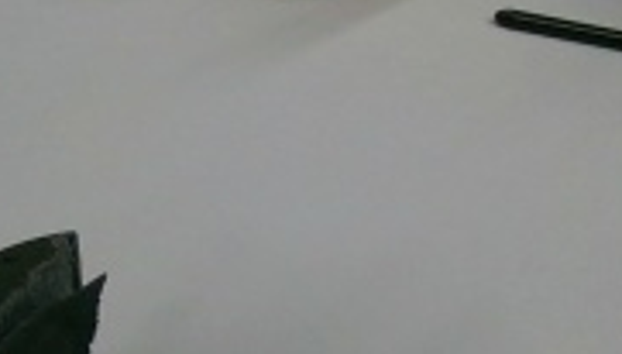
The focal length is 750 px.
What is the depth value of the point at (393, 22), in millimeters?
324
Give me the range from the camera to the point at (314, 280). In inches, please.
8.8
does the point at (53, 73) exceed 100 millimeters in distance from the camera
yes
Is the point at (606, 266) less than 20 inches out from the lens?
yes
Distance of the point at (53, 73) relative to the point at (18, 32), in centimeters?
3.1
